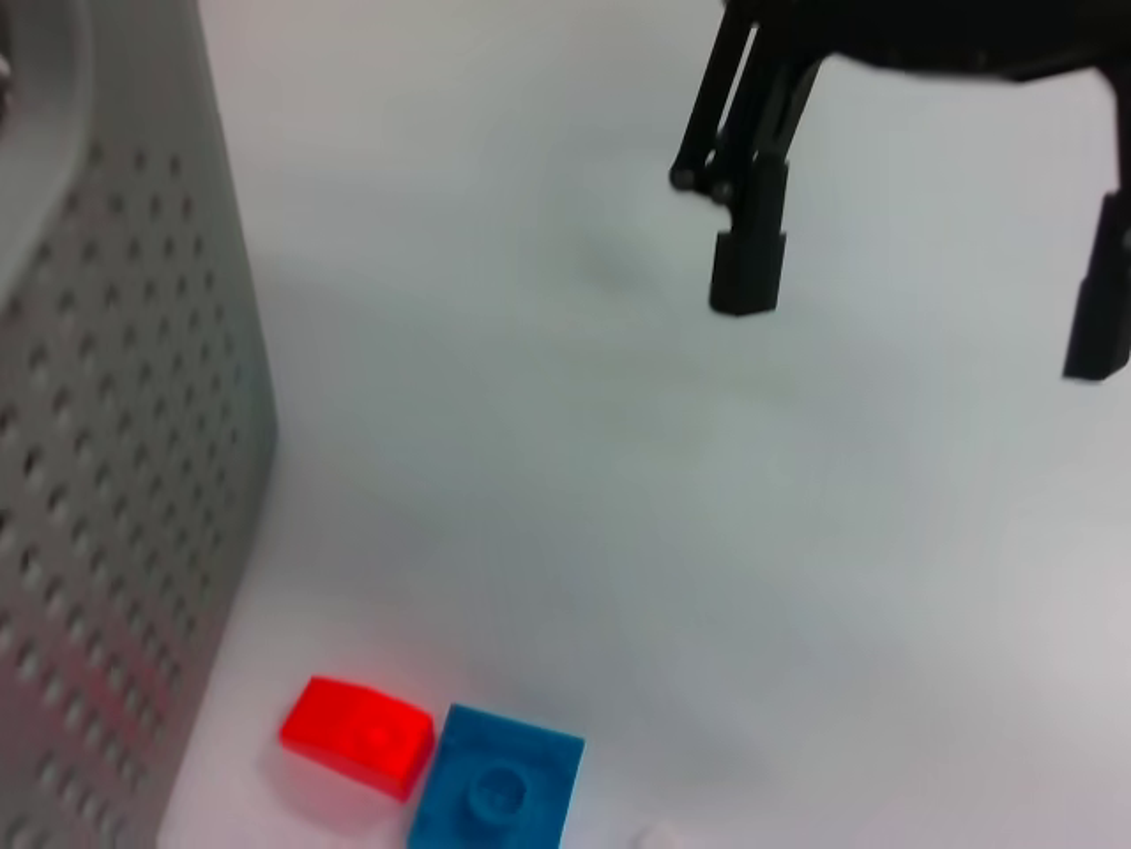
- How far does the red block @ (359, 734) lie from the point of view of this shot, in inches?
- About 9.3 in
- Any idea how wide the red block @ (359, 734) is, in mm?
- About 20 mm
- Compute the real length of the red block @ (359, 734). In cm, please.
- About 3.3 cm
